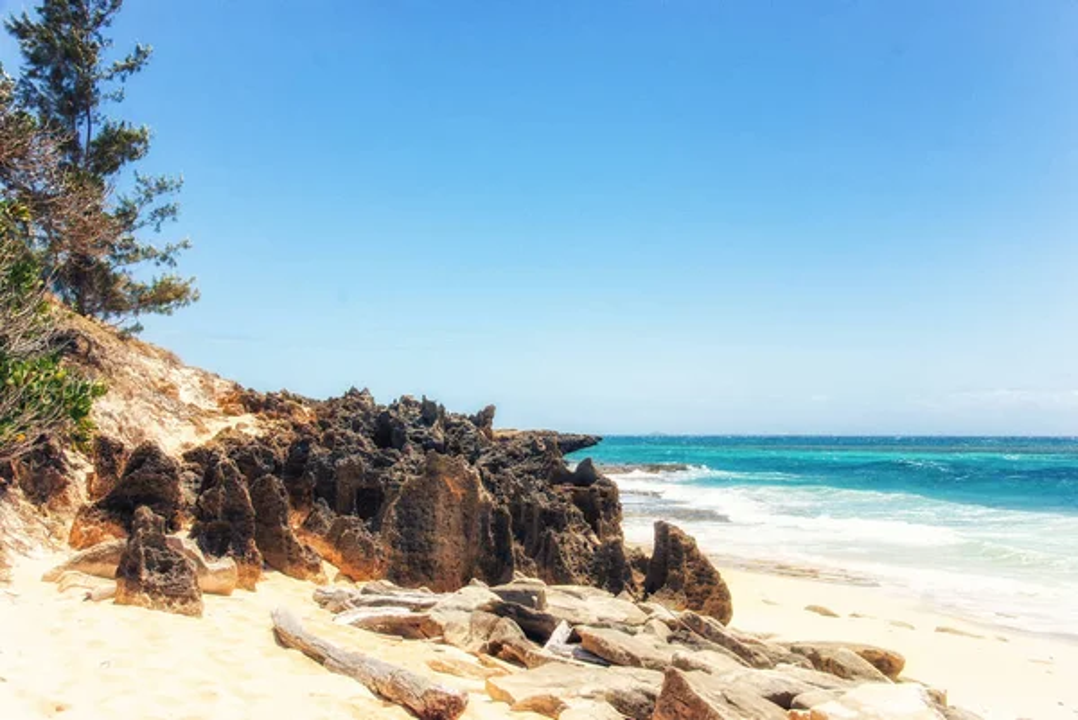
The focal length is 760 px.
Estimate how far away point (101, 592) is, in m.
6.293
